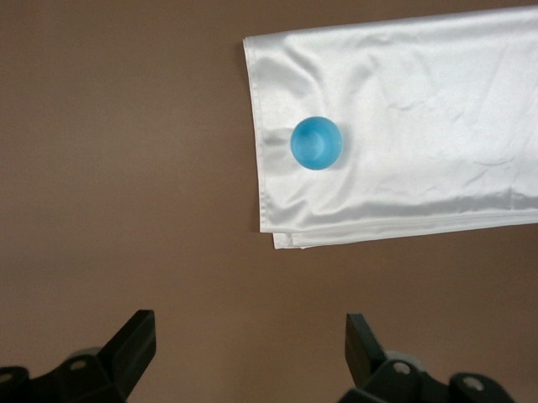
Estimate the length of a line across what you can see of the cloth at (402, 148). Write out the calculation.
Actual size ≈ 35.1 cm
Opposite edges: (389, 21), (411, 235)
Size in pixels = sqrt((411 - 389)^2 + (235 - 21)^2) = 215 px
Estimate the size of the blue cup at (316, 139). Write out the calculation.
Actual size ≈ 7.3 cm
Opposite edges: (316, 117), (316, 170)
Size in pixels = 170 - 117 = 53 px
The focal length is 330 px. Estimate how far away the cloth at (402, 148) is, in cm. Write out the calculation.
Depth = focal length * actual size / size in pixels = 330 * 35.1 / 215 = 53.9 cm
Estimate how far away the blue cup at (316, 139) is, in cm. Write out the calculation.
Depth = focal length * actual size / size in pixels = 330 * 7.3 / 53 = 45.5 cm
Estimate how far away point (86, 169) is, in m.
0.544
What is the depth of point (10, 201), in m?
0.551
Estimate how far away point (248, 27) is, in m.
0.512
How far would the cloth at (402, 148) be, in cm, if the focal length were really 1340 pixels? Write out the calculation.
Depth = focal length * actual size / size in pixels = 1340 * 35.1 / 215 = 218.8 cm
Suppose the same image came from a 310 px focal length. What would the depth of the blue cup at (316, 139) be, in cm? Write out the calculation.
Depth = focal length * actual size / size in pixels = 310 * 7.3 / 53 = 42.7 cm
